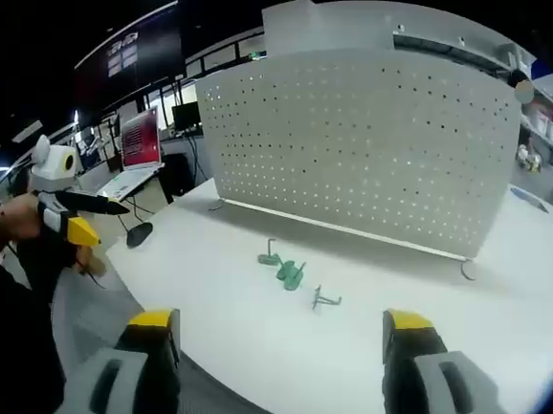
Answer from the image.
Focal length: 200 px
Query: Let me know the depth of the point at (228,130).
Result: about 0.466 meters
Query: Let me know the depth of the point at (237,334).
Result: about 0.255 meters
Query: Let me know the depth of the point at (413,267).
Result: about 0.314 meters
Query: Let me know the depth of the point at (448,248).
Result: about 0.304 meters
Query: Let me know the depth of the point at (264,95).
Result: about 0.367 meters
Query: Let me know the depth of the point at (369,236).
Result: about 0.405 meters
